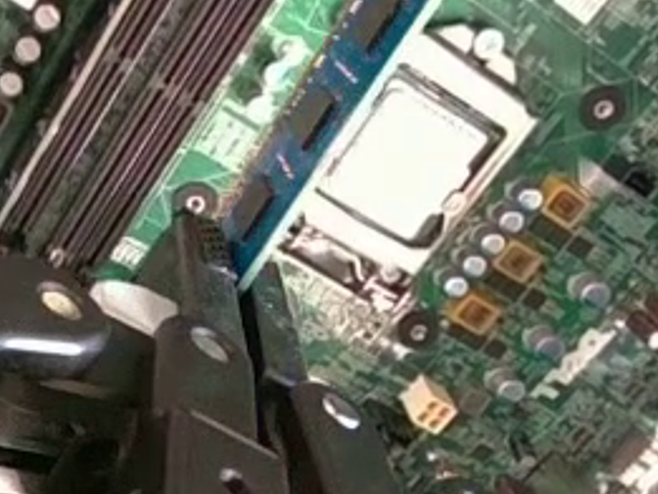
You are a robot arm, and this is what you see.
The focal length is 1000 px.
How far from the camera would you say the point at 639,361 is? 12.2 inches
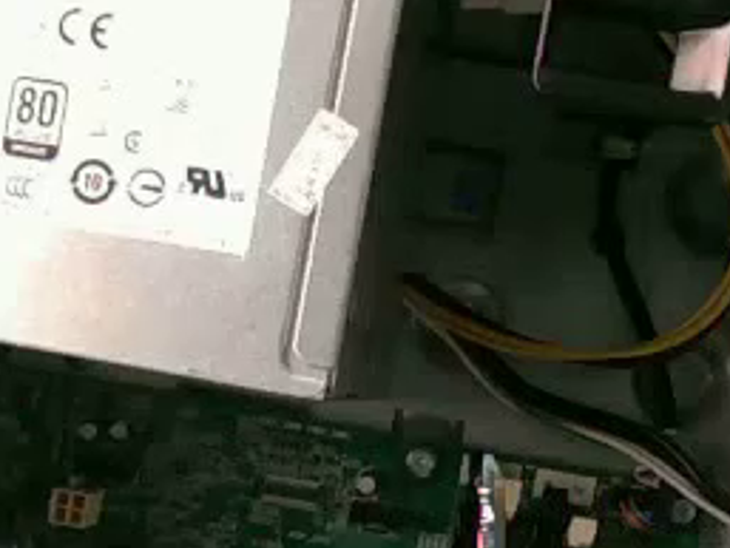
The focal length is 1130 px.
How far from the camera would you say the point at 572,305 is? 12.2 inches
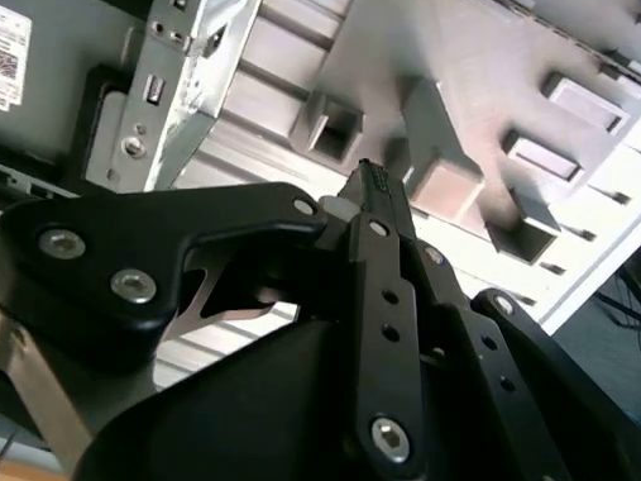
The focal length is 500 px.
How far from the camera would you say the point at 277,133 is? 14.8 inches
